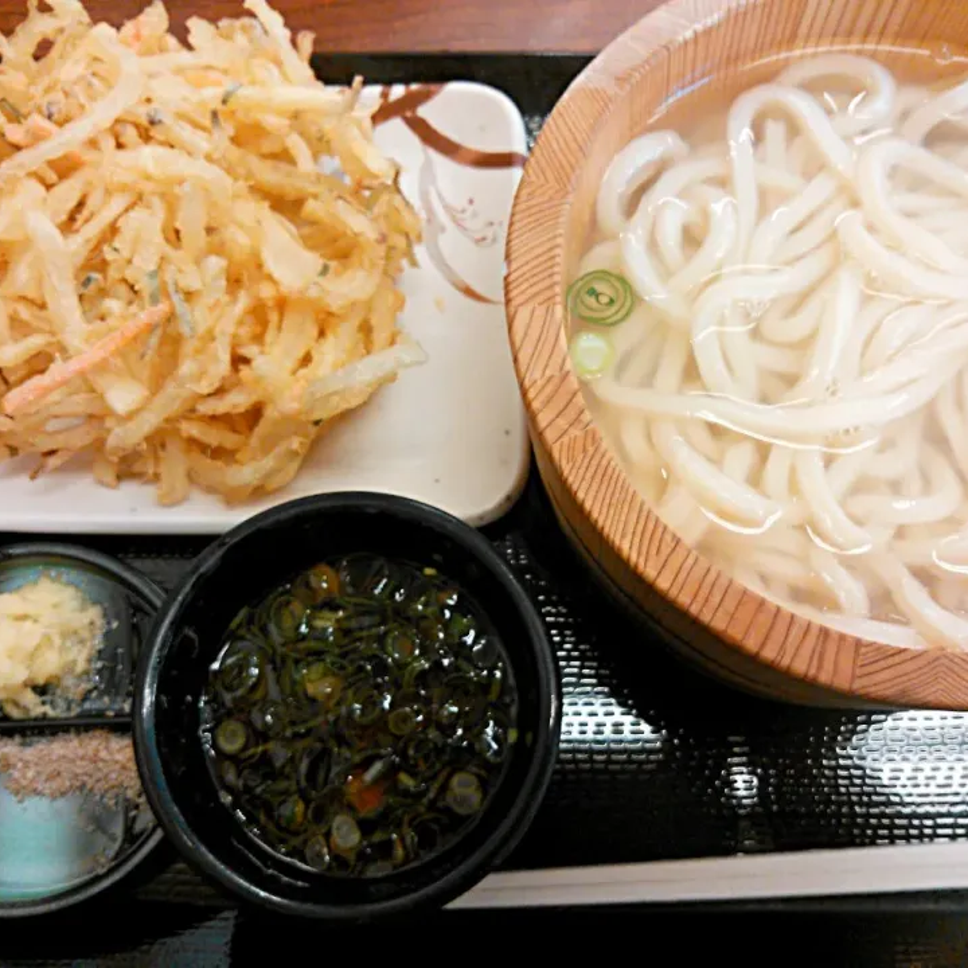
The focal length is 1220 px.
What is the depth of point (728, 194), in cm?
28.5
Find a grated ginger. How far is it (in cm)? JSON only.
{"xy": [7, 648], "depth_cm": 29.0}
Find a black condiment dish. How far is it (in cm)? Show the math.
Position in the image: (206, 635)
Opposite edges: (210, 877), (456, 522)
Apparent size = √((456 − 210)² + (877 − 522)²) = 432 px
Physical size ≈ 9.5 cm
Depth = focal length × physical size / apparent size = 1220 × 9.5 / 432 = 26.8 cm
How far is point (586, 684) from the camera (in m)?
0.310
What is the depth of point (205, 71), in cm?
32.5
